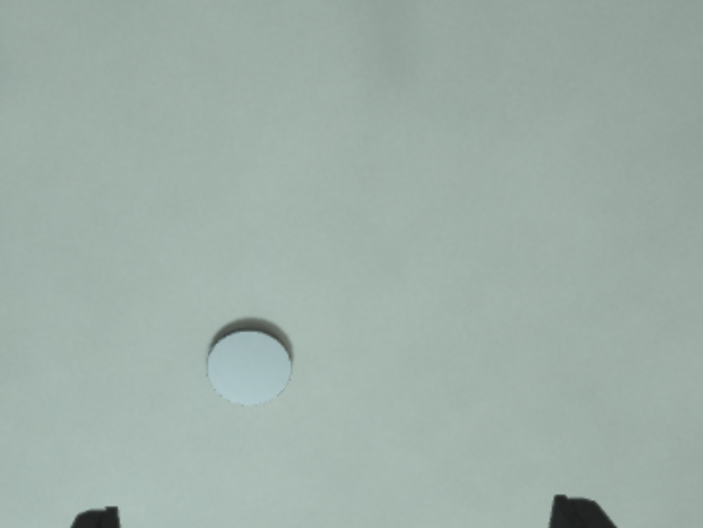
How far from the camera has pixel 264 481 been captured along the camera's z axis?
202 mm

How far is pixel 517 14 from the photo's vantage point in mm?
168

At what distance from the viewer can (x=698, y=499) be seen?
0.702ft

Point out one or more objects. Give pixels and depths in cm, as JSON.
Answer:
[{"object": "coin", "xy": [248, 366], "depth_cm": 18.8}]

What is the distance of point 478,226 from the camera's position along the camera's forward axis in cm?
18.3

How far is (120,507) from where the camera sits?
7.91 inches

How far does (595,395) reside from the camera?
0.658 ft
